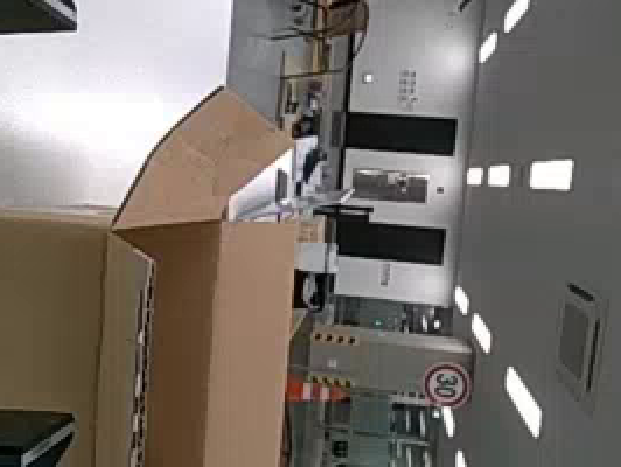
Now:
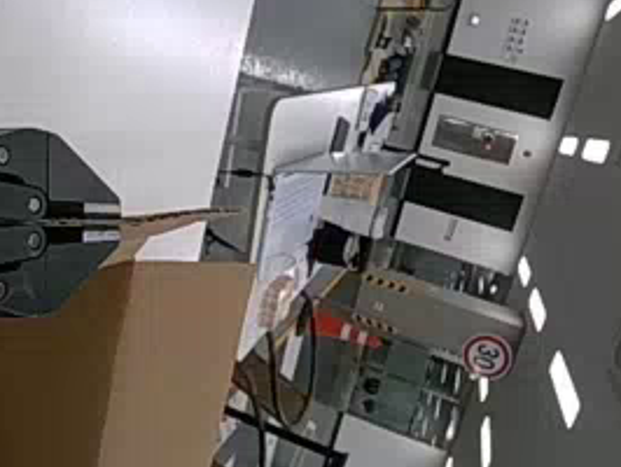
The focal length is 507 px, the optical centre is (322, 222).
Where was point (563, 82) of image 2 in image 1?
[457, 121]
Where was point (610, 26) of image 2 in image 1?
[486, 68]
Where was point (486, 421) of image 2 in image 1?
[459, 456]
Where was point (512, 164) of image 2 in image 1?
[429, 202]
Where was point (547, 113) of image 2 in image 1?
[449, 150]
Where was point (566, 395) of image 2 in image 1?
[525, 406]
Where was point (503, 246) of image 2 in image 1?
[437, 280]
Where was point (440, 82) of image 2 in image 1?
[347, 138]
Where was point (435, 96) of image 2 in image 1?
[345, 152]
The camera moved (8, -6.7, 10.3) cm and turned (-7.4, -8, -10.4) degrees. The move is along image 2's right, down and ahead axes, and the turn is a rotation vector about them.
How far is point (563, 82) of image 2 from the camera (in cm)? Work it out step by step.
Same point in image 1: (457, 121)
Lens distortion: small
Without the rotation = (457, 121) rotated by (7.4, 8, 10.4) degrees = (566, 79)
Parallax in x = 566 - 563 = 3 px, too small to triangulate
Estimated depth ~ 922.0 cm
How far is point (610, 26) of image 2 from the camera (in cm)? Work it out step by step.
Same point in image 1: (486, 68)
Lens distortion: small
Without the rotation = (486, 68) rotated by (7.4, 8, 10.4) degrees = (613, 24)
Parallax in x = 613 - 610 = 3 px, too small to triangulate
Estimated depth ~ 827.6 cm
